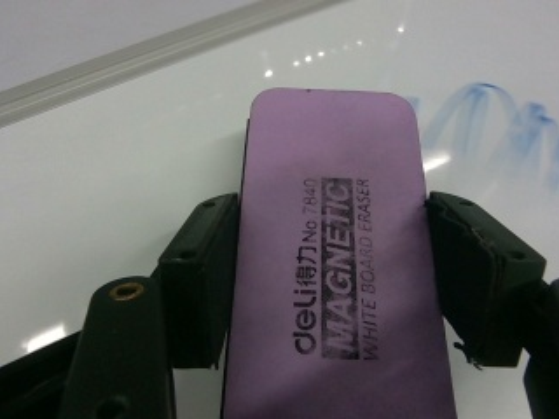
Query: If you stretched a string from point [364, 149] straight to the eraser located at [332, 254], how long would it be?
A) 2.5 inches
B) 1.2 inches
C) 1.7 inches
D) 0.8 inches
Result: B) 1.2 inches
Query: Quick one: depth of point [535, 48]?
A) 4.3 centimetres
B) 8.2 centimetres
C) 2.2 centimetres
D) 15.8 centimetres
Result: D) 15.8 centimetres
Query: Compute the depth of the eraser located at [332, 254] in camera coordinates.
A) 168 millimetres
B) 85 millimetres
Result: B) 85 millimetres
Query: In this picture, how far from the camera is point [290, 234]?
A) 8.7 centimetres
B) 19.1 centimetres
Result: A) 8.7 centimetres
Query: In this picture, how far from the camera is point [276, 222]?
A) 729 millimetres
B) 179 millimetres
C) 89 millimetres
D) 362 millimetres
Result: C) 89 millimetres
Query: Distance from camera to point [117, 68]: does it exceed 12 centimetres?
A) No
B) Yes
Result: B) Yes
